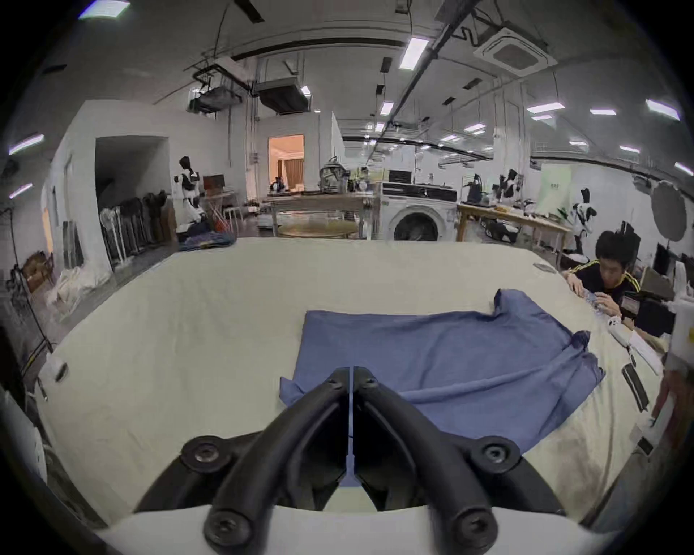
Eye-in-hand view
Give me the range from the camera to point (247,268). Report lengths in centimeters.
Maybe 63.3 centimeters.
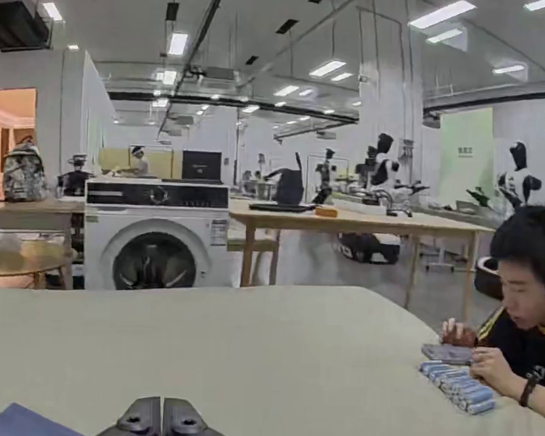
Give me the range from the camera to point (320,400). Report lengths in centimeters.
Maybe 52.9 centimeters.
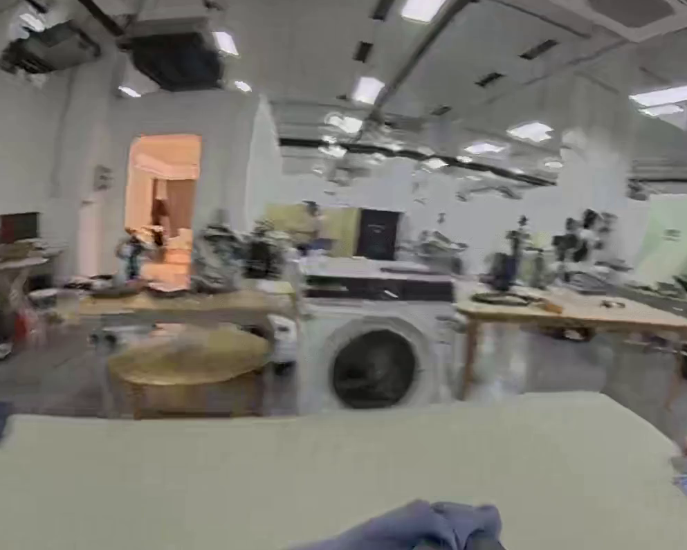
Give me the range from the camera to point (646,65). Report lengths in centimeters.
Maybe 539.8 centimeters.
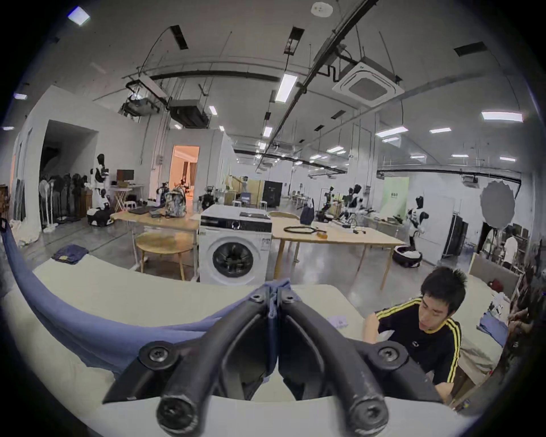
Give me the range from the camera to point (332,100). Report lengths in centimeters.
Maybe 525.4 centimeters.
